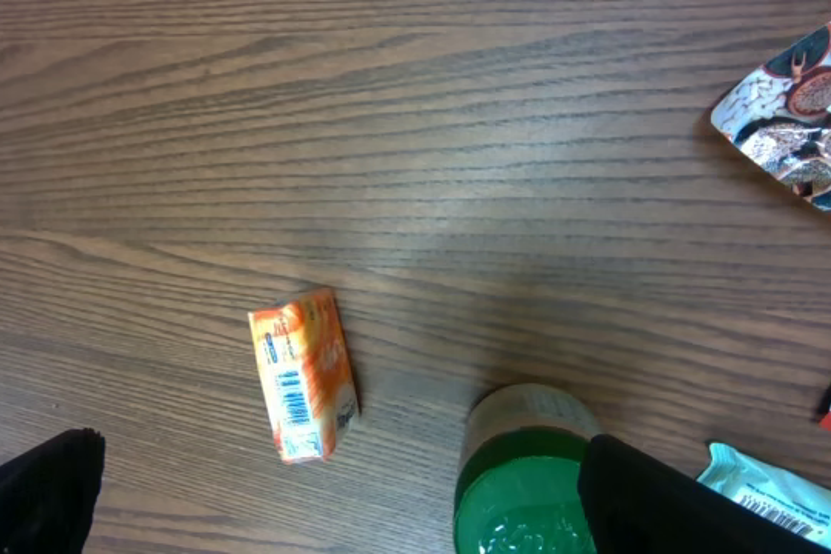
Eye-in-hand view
Input: Approaching the packet at (794,502) to sweep it apart from the orange pack at (297,336): come at it from the right or left, in camera terms?
Output: left
Input: Which direction, left or right in the image, do you nudge the packet at (794,502) to move it nearer the orange pack at (297,336)?
Output: left
